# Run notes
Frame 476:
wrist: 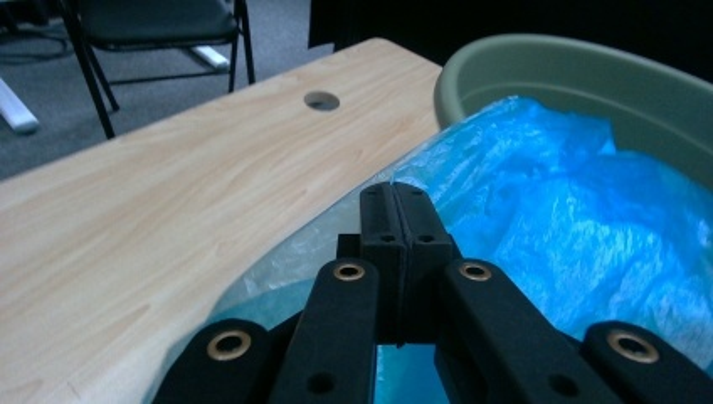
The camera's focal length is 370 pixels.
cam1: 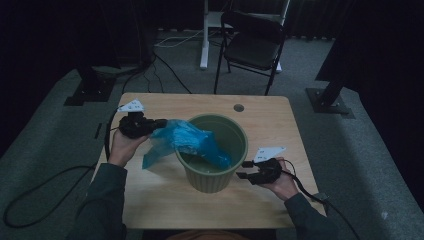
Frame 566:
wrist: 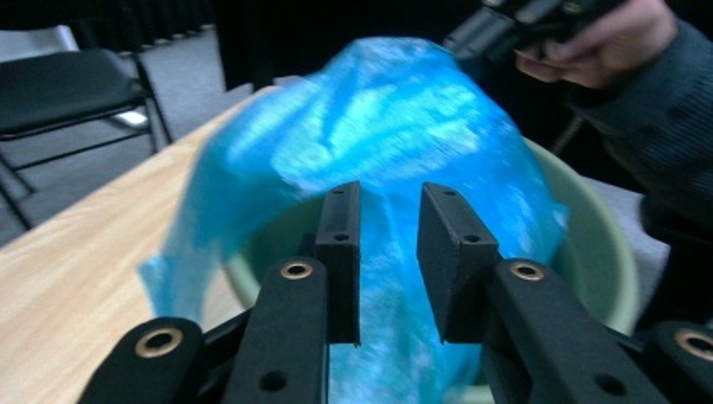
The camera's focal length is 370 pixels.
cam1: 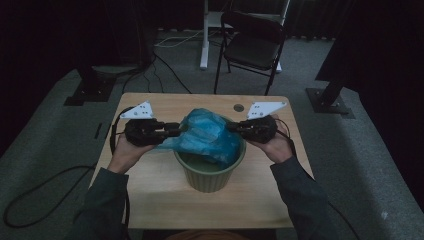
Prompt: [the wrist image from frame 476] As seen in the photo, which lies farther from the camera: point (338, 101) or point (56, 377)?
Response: point (338, 101)

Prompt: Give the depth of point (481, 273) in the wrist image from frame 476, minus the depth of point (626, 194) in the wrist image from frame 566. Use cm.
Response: -136.7

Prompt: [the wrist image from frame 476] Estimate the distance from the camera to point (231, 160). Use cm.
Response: 39.6

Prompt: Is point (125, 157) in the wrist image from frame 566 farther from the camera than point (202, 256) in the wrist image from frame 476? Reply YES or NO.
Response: YES.

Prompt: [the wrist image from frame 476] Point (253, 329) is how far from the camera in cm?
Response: 5.9

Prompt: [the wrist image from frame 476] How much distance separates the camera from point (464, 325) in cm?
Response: 6.3

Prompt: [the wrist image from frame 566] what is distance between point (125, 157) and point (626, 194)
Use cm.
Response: 200.8

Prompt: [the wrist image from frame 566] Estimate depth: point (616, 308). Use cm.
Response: 16.2

